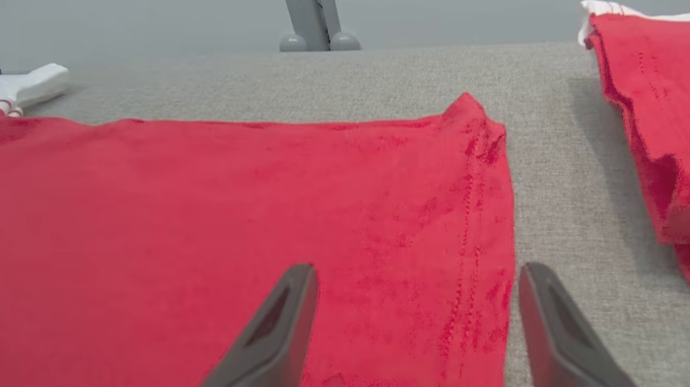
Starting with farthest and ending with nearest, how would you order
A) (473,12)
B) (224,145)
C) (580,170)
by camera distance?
(473,12)
(224,145)
(580,170)

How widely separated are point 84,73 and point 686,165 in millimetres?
366

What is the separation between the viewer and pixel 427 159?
196 millimetres

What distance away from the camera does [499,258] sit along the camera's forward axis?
0.509 feet

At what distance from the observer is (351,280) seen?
0.158 metres

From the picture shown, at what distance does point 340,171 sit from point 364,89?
8.4 centimetres

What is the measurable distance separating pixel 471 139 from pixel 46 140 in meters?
0.213

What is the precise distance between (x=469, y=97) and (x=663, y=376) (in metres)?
0.129

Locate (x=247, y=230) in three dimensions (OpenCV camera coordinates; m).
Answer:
(-0.036, 0.014, 0.189)

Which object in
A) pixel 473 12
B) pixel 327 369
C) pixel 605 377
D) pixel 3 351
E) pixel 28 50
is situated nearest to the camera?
pixel 605 377

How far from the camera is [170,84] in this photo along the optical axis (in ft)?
1.054

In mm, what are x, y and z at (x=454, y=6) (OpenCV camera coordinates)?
(130, -223, 601)

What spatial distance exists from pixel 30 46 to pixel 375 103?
2.396ft

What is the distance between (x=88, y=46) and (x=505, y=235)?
76.8 centimetres

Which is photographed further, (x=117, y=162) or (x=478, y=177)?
(x=117, y=162)

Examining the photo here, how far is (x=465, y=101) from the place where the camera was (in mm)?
206

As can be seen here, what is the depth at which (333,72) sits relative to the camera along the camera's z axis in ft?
0.988

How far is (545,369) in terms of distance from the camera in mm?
79

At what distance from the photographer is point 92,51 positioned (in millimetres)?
772

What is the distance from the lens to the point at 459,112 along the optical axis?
205 mm

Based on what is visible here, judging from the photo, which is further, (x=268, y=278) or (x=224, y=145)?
(x=224, y=145)

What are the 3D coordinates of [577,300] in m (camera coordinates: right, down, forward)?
(0.069, 0.032, 0.141)

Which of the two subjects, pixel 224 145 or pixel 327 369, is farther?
pixel 224 145
